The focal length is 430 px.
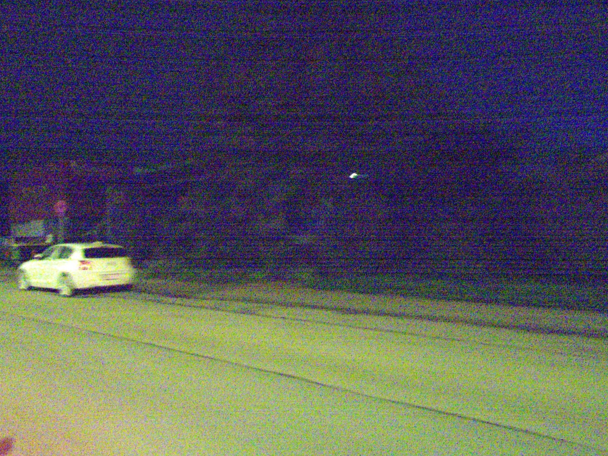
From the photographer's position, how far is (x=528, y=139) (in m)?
21.4

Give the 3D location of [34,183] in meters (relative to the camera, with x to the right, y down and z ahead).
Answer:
(-21.33, -3.43, 34.01)

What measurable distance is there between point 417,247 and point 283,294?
21.6 feet

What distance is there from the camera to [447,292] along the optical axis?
362 inches

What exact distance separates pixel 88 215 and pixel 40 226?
4.56 meters

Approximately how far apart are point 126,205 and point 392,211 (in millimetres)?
20418

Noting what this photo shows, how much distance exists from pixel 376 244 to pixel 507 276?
315 centimetres

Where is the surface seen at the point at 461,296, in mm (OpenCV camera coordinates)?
(3246, 1372, 9018)

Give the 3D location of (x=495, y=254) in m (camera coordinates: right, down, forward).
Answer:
(4.30, 0.58, 9.84)

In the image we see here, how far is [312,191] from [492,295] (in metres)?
6.07

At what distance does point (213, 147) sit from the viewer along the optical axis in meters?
13.5

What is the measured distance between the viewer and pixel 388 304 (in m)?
8.99

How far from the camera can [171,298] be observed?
1147 centimetres

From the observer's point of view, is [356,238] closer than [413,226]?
Yes

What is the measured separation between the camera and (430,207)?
653 inches

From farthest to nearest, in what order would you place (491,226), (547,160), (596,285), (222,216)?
(547,160)
(491,226)
(222,216)
(596,285)

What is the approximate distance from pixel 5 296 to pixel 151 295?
4152 mm

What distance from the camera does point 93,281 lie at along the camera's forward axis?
11.3 metres

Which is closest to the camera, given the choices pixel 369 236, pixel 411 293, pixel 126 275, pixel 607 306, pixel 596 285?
pixel 607 306

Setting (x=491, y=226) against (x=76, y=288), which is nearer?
(x=76, y=288)

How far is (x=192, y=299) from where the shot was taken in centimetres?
1111

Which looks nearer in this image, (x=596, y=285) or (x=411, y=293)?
(x=596, y=285)

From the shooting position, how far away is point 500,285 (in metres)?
8.83
